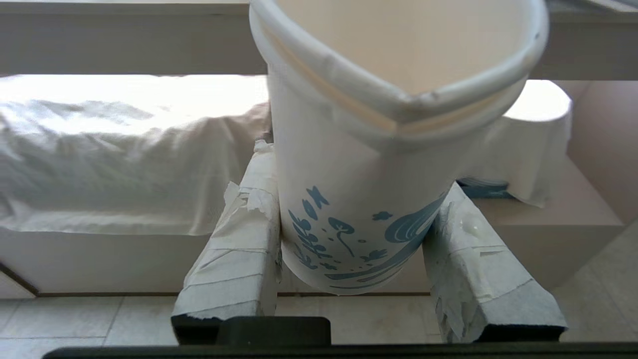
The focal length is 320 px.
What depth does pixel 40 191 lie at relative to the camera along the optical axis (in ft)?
2.58

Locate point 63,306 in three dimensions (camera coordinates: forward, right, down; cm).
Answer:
(103.4, -83.0, 40.8)

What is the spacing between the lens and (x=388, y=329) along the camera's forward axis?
1.01 metres

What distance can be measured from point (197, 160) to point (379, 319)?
0.74m

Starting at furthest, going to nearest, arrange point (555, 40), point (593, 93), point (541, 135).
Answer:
point (593, 93) → point (541, 135) → point (555, 40)

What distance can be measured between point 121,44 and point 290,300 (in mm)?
864

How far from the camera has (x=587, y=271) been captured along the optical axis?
115.7cm

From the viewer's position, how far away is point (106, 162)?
75.2 centimetres

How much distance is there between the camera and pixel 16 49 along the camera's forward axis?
47.2 cm

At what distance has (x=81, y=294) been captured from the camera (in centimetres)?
104.5

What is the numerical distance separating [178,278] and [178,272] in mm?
36

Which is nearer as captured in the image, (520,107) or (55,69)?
(55,69)

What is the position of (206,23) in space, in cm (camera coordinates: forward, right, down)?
(44.8, -15.9, -21.8)

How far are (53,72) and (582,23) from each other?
0.79 metres

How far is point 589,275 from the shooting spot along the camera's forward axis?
114.9 cm

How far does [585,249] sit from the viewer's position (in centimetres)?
88.4

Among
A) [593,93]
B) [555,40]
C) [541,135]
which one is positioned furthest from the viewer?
[593,93]

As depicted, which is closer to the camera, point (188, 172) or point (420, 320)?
point (188, 172)

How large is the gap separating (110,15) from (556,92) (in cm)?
89.8

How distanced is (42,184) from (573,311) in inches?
62.94

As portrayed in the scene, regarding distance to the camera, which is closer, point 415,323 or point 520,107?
point 520,107

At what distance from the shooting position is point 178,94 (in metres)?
0.79

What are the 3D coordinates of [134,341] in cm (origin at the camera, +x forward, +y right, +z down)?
(96.6, -56.1, 48.5)
